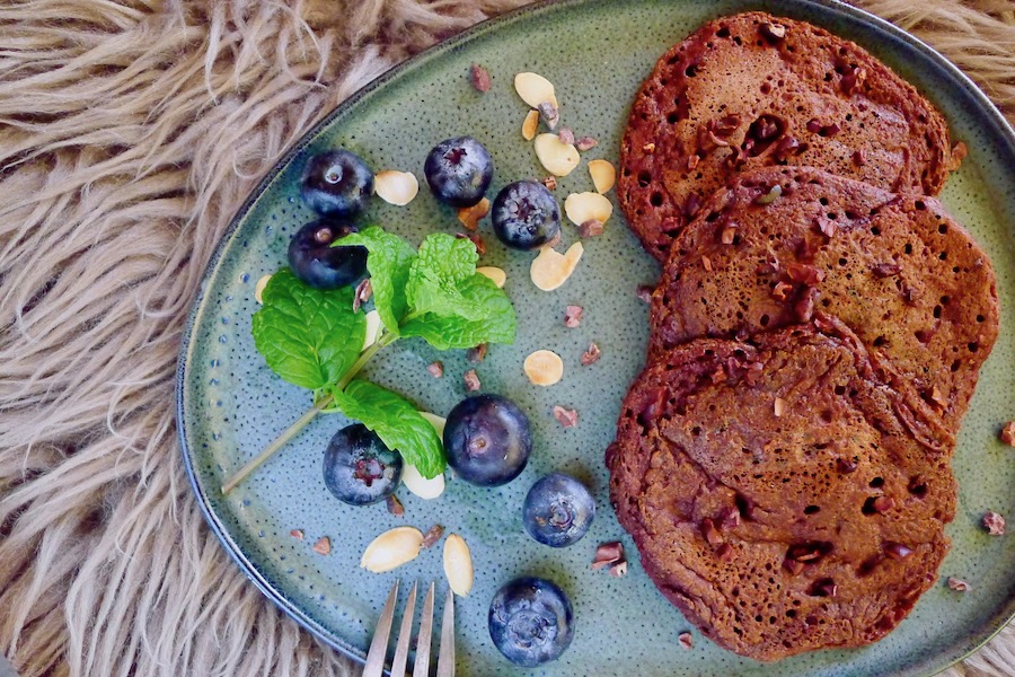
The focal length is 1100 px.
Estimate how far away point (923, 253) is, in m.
0.22
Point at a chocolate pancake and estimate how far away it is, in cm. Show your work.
Pixel: (779, 491)
Edge pixels: (637, 379), (915, 599)
Apparent size = sqrt((915 - 637)^2 + (599 - 379)^2) = 355 px
True size ≈ 7.0 cm
Depth = focal length * true size / apparent size = 1100 * 7.0 / 355 = 21.7 cm
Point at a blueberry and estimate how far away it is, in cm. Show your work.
Pixel: (487, 440)
Edge pixels: (475, 397), (500, 484)
Apparent size = sqrt((500 - 475)^2 + (484 - 397)^2) = 91 px
True size ≈ 1.8 cm
Depth = focal length * true size / apparent size = 1100 * 1.8 / 91 = 21.8 cm
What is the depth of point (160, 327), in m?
0.24
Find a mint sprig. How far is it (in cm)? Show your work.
Pixel: (403, 310)
Edge pixels: (222, 486), (479, 274)
Apparent size = sqrt((479 - 222)^2 + (486 - 274)^2) = 333 px
True size ≈ 6.6 cm
Depth = focal length * true size / apparent size = 1100 * 6.6 / 333 = 21.8 cm
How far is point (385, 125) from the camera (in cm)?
23.0
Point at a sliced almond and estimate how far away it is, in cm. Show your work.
Pixel: (393, 550)
Edge pixels: (360, 565), (422, 534)
Apparent size = sqrt((422 - 360)^2 + (565 - 534)^2) = 69 px
True size ≈ 1.5 cm
Depth = focal length * true size / apparent size = 1100 * 1.5 / 69 = 23.9 cm
